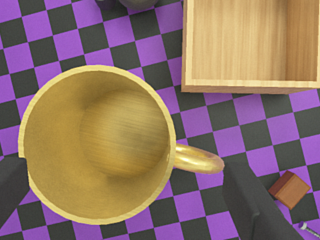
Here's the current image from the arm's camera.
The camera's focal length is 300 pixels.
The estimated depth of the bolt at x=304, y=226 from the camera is 26.6cm.
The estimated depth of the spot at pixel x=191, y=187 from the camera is 27.4cm.
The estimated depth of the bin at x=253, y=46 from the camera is 26.9cm.
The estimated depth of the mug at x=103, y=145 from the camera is 27.1cm.
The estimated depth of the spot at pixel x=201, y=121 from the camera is 27.3cm.
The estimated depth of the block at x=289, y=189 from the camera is 25.3cm.
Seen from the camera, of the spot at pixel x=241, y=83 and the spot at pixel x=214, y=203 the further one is the spot at pixel x=214, y=203.
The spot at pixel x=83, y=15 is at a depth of 27.4cm.
